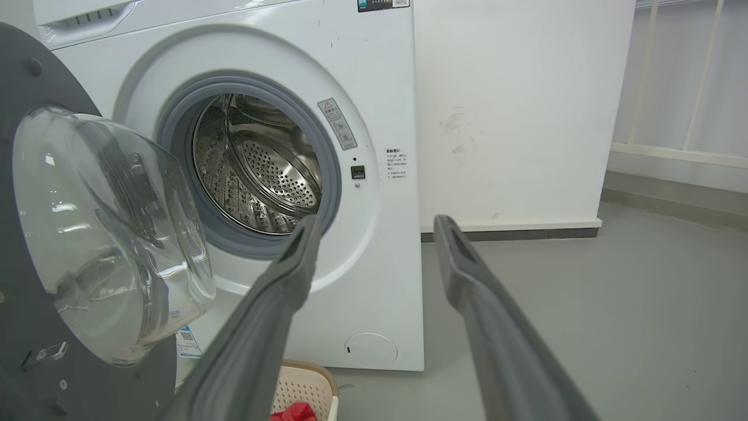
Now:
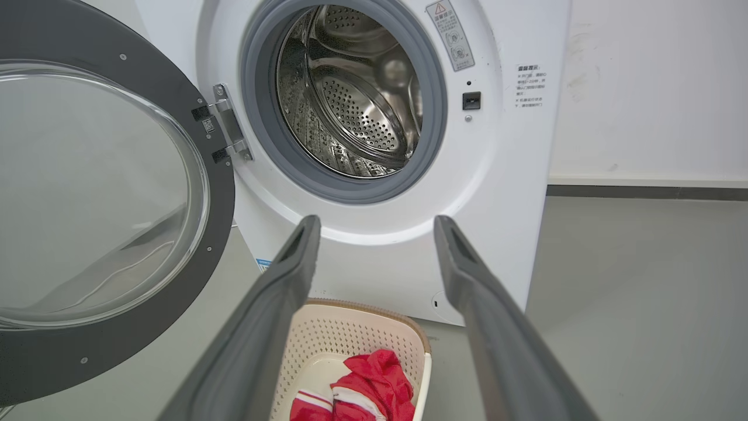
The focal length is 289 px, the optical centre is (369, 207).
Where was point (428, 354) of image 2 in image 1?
[335, 397]
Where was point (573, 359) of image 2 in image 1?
[470, 385]
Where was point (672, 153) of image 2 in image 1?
[536, 203]
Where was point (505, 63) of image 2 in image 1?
[377, 147]
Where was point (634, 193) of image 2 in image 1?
[514, 236]
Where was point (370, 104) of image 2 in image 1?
[288, 165]
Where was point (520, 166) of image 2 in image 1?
[399, 222]
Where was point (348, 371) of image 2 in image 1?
out of view
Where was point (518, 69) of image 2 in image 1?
[386, 151]
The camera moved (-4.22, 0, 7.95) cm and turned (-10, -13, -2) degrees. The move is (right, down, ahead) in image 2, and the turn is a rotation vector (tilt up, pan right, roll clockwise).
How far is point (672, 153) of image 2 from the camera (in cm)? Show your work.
In image 1: (536, 203)
Lens distortion: too large to triangulate
Estimated depth: about 78.8 cm
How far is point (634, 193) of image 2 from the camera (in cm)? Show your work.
In image 1: (514, 236)
Lens distortion: too large to triangulate
Estimated depth: about 87.9 cm
